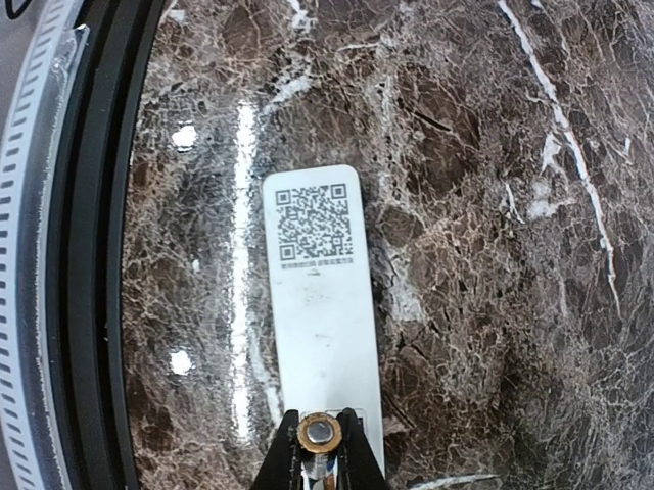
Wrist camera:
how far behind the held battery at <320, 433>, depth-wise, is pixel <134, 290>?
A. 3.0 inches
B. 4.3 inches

A

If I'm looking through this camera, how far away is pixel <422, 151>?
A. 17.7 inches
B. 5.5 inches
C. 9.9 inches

B

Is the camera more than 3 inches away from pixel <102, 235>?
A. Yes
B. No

A

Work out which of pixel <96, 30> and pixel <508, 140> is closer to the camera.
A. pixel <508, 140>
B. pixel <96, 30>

A

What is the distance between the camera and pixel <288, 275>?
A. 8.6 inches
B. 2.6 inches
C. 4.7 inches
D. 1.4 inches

C

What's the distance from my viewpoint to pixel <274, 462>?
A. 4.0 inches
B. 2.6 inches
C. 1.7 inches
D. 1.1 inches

B

